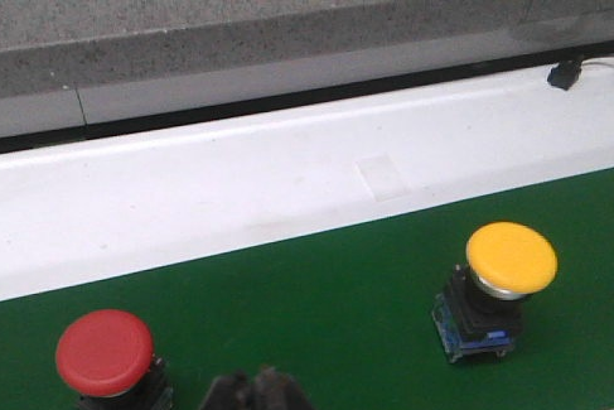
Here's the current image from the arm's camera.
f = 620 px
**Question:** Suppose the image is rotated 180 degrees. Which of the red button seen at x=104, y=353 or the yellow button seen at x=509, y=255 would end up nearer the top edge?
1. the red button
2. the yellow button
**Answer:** 1.

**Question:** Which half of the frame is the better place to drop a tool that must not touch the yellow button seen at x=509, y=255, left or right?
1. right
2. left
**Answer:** 2.

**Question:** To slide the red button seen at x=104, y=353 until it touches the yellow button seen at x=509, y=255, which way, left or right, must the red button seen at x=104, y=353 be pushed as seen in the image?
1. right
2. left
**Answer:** 1.

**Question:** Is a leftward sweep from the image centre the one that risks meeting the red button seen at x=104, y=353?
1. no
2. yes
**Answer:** 2.

